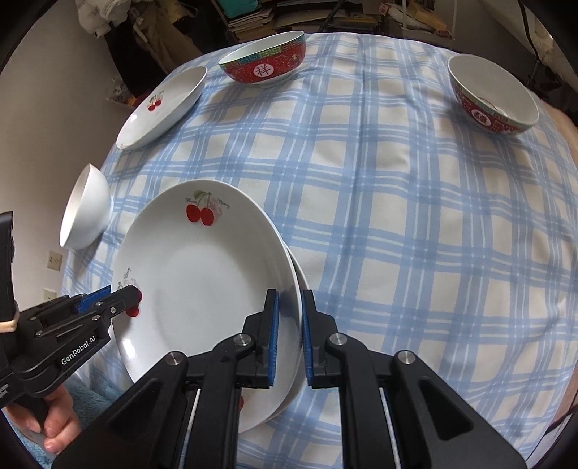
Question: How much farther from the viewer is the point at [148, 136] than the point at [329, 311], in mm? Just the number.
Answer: 76

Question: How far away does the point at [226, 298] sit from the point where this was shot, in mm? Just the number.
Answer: 145

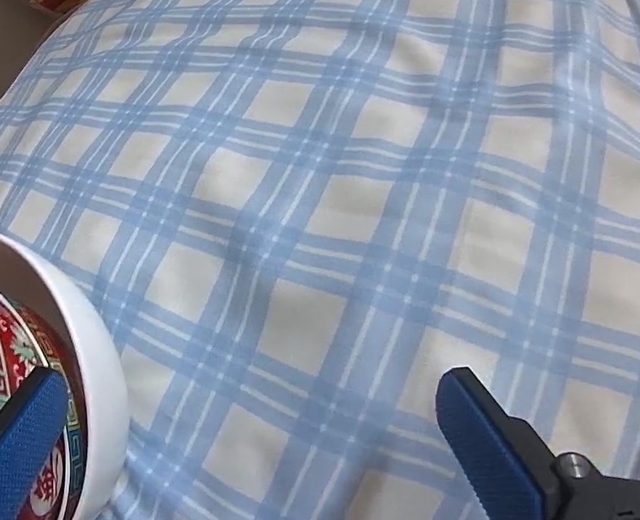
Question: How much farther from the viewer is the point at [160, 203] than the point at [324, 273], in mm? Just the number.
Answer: 31

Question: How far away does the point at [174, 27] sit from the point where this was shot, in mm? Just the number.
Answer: 269

